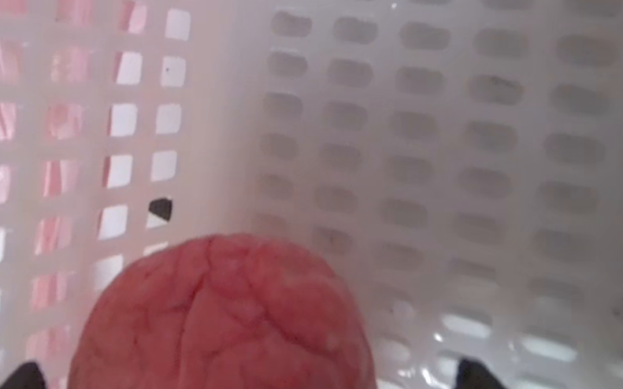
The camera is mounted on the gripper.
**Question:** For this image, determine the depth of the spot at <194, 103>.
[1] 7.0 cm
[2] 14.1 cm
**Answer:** [2]

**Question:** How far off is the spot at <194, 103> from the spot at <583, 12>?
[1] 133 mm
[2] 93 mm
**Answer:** [2]

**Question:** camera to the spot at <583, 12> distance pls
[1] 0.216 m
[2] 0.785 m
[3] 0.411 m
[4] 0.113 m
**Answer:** [4]

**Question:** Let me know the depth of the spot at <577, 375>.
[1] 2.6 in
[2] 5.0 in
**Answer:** [2]

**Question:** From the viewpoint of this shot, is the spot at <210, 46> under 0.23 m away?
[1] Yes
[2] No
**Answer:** [1]

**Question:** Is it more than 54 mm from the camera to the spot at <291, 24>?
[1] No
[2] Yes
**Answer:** [2]

